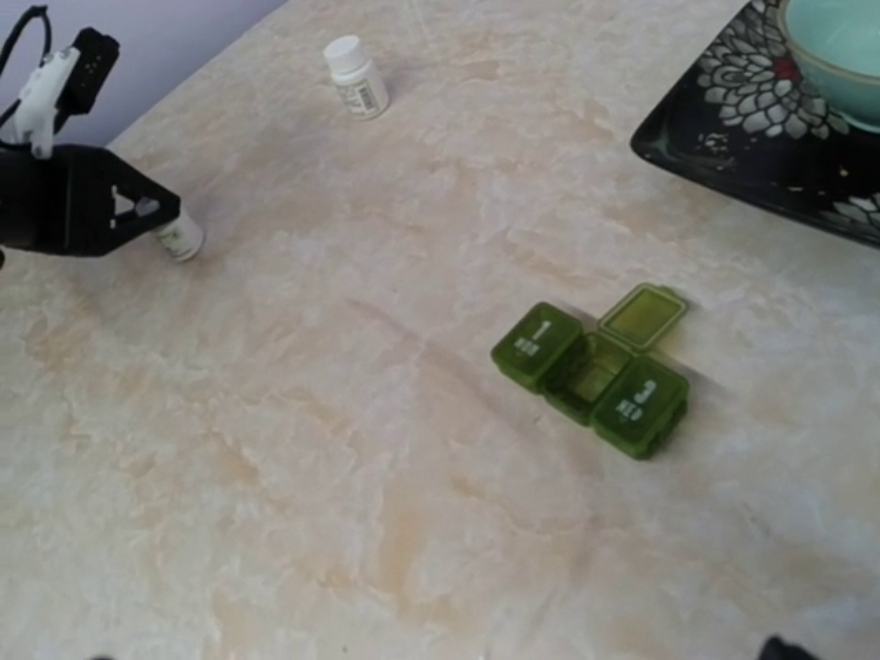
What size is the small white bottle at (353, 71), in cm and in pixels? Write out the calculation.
Actual size ≈ 6.4 cm
Edges: (337, 39), (375, 115)
Size in pixels = √((375 − 337)² + (115 − 39)²) = 85 px
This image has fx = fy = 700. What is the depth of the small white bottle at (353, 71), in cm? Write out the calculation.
Depth = focal length × actual size / size in pixels = 700 × 6.4 / 85 = 52.7 cm
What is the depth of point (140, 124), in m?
0.664
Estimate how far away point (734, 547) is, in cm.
26.4
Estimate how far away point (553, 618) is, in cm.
27.1
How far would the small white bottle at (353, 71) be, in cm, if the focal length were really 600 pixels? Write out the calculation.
Depth = focal length × actual size / size in pixels = 600 × 6.4 / 85 = 45.2 cm
